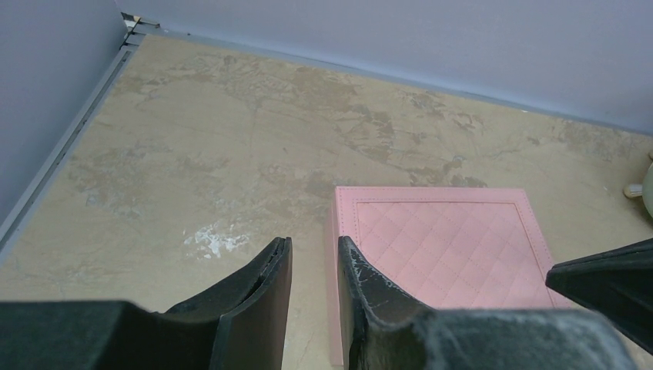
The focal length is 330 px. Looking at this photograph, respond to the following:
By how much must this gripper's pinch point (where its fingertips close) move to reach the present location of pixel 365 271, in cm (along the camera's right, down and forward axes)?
(1.8, 0.0, -4.8)

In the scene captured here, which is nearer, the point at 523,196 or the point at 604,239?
the point at 523,196

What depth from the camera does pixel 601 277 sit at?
0.600ft

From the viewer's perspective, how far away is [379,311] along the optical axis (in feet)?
0.227

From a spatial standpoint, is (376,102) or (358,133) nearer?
(358,133)

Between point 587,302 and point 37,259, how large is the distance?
1.715ft

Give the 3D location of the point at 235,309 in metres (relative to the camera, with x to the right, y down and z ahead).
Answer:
(-0.021, 0.026, 0.070)

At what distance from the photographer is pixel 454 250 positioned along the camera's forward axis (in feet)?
1.118

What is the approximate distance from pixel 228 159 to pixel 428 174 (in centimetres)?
30.0

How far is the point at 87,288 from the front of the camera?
14.52 inches

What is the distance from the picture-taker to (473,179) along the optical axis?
0.518m

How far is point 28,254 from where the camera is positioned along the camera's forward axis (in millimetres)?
377

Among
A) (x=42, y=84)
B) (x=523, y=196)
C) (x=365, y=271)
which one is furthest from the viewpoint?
(x=42, y=84)

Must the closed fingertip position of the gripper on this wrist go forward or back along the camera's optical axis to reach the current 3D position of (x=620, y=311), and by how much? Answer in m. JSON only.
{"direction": "forward", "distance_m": 0.034}

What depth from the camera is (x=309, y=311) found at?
39.2 cm

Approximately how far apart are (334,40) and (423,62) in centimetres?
16.2

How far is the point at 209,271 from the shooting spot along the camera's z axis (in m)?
0.396

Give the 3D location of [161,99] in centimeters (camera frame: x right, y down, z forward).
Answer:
(-26.2, -13.6, 50.6)

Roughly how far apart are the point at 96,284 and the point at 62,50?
0.344 meters

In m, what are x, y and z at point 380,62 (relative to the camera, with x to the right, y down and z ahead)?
(0.088, -0.228, 0.602)

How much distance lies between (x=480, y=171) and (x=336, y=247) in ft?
1.000

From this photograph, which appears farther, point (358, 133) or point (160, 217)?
point (358, 133)

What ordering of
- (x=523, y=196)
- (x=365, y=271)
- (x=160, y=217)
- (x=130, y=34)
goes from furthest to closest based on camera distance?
(x=130, y=34)
(x=160, y=217)
(x=523, y=196)
(x=365, y=271)

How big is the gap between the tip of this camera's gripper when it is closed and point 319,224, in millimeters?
298

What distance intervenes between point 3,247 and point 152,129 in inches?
8.58

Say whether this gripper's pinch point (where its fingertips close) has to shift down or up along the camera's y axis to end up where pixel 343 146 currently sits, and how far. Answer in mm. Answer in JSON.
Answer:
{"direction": "up", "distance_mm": 90}

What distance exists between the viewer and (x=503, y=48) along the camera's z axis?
21.36 inches
